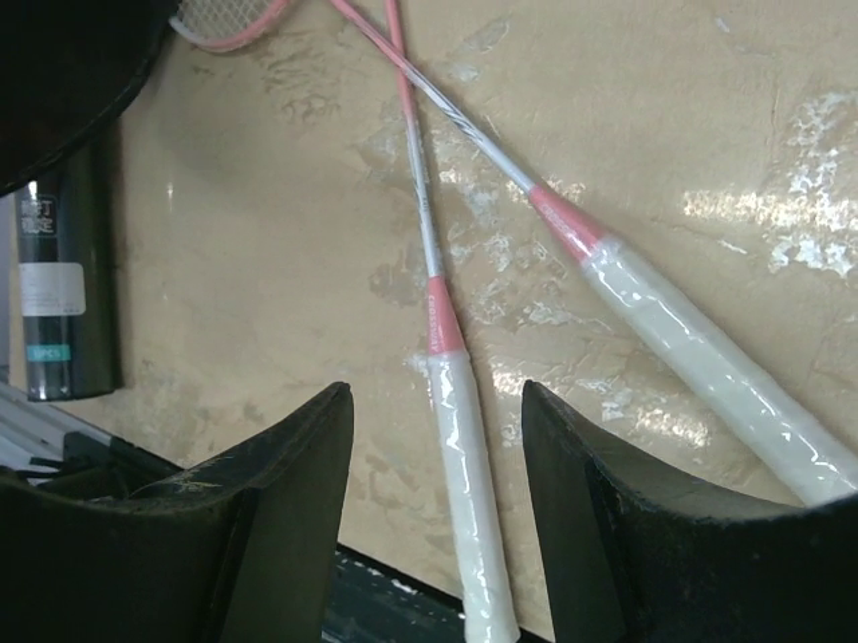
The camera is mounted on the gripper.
[INFO] TCP lateral offset to the white handle @ [489, 616]: right by 1.1in
[INFO] the white handle @ [489, 616] z distance from camera: 11.2in
